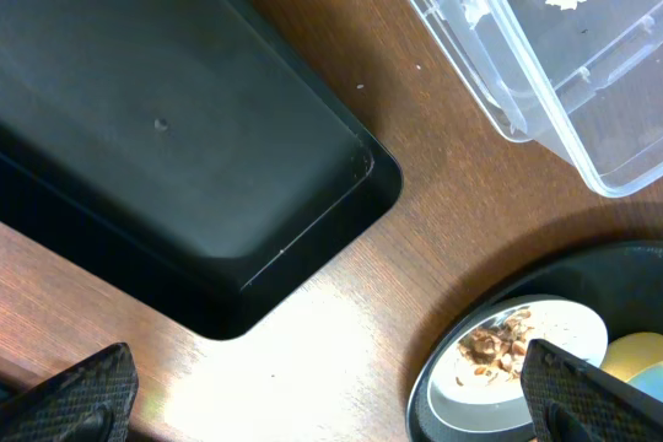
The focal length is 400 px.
With respect to the gripper, is the black tray at pixel (x=150, y=139) located on the left or on the right?
Answer: Left.
Teleop check: in the wrist view, should I jog up or down to line up with the black tray at pixel (x=150, y=139), and how far? In cm, please.
Answer: 0.6 centimeters up.
What's the approach distance from the fingertips to the black tray at pixel (x=150, y=139)? In cm, please.
Answer: Approx. 18.9 centimeters.
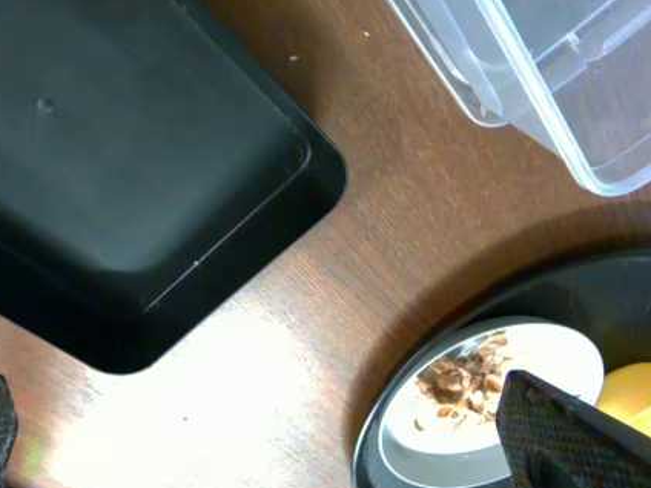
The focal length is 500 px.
With respect to the gripper, is the black tray at pixel (x=33, y=125) located on the left or on the right?
Answer: Left.
Teleop check: in the wrist view, should I jog up or down to line up with the black tray at pixel (x=33, y=125), and how far? In cm, please.
Answer: 0.4 centimeters up.
What's the approach distance from the fingertips to the black tray at pixel (x=33, y=125)? In cm, please.
Answer: Approx. 18.8 centimeters.
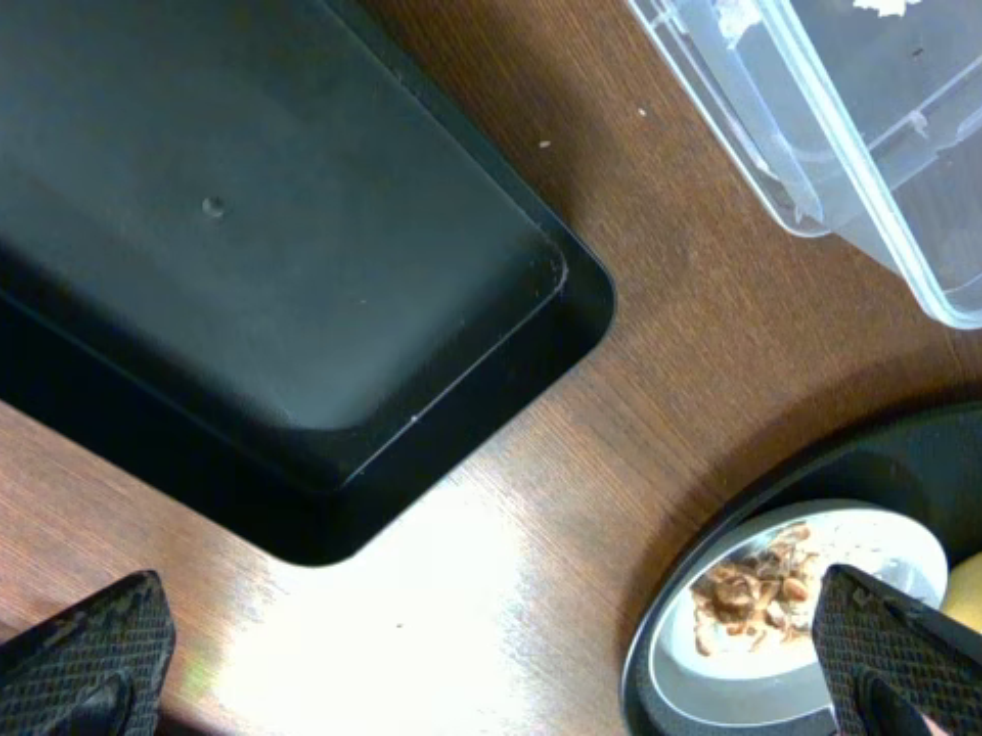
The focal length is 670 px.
With respect to the gripper, is the black tray at pixel (x=195, y=227) located on the left or on the right?
Answer: Left.
Teleop check: in the wrist view, should I jog up or down to line up with the black tray at pixel (x=195, y=227), and how far? In cm, please.
Answer: 0.8 centimeters up.
What's the approach distance from the fingertips to the black tray at pixel (x=195, y=227)? In cm, please.
Answer: Approx. 18.9 centimeters.
